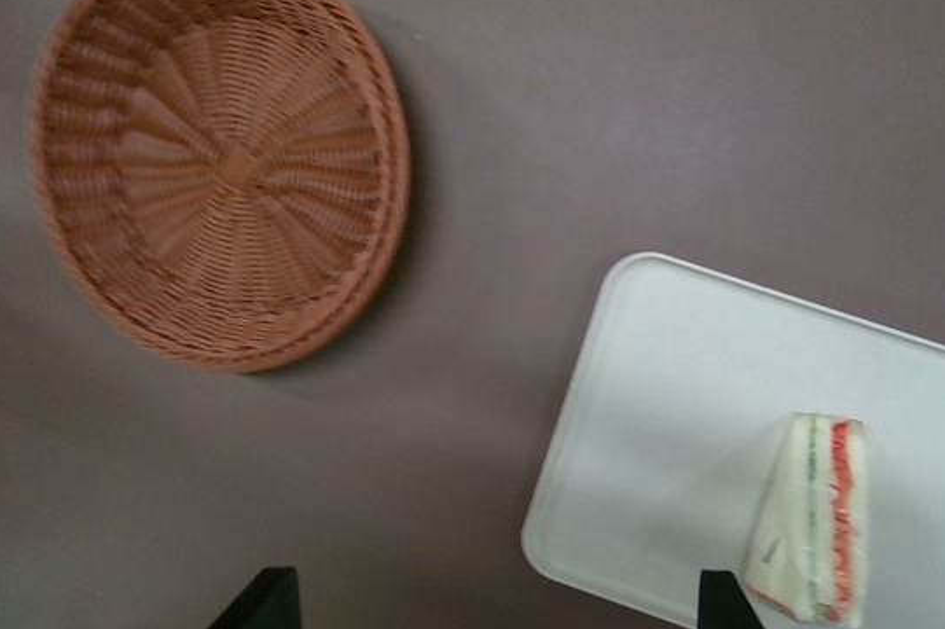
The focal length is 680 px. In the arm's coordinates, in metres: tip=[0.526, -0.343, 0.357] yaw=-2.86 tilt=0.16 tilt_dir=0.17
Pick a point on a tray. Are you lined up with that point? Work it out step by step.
Tray: at (699, 360)
Going straight down, the gripper lands at: (608, 361)
Error right in the picture: about 0.066 m
Error up in the picture: about 0.002 m
Picture right, in the arm's axes = (cos(yaw), sin(yaw)) = (cos(-2.86), sin(-2.86)) = (-0.961, -0.278)
Picture up, in the arm's axes = (-sin(yaw), cos(yaw)) = (0.278, -0.961)
Move = error right * picture right + error up * picture up = 0.066 * (-0.961, -0.278) + 0.002 * (0.278, -0.961) = (-0.063, -0.020) m
New position = tip + move = (0.526, -0.343) + (-0.063, -0.020) = (0.463, -0.363) m
Distance to move = sqrt((-0.063)^2 + (-0.020)^2) = 0.066 m
Lined up (within 0.02 m)? 0.066 >= 0.02, so no
